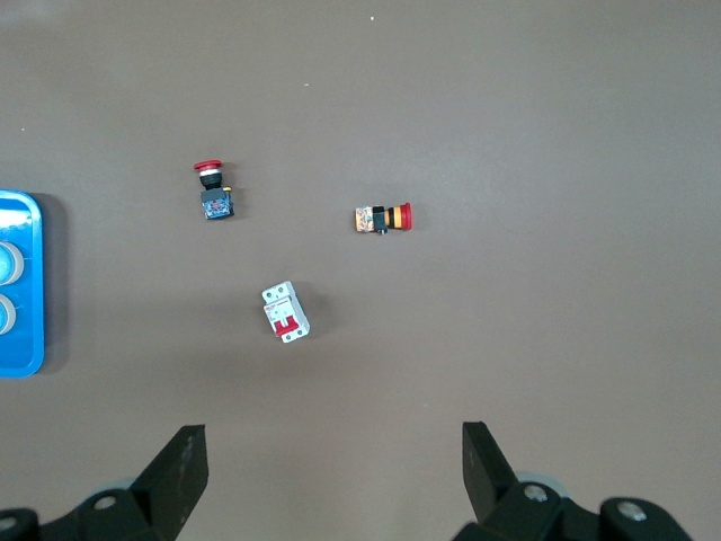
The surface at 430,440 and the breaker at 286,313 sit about 296 mm from each other.
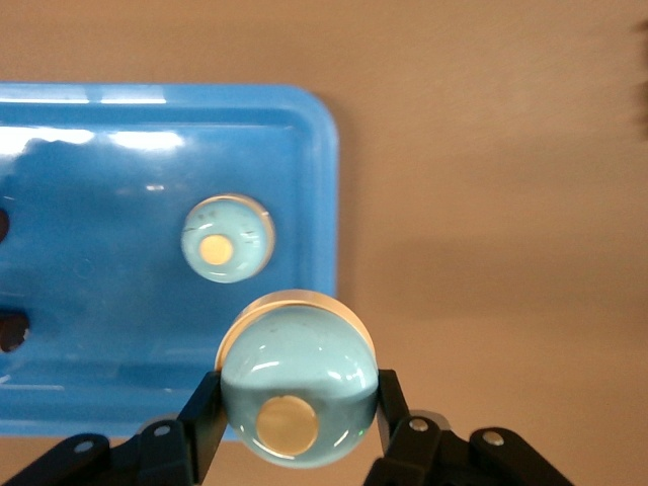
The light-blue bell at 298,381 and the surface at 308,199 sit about 163 mm from each other.
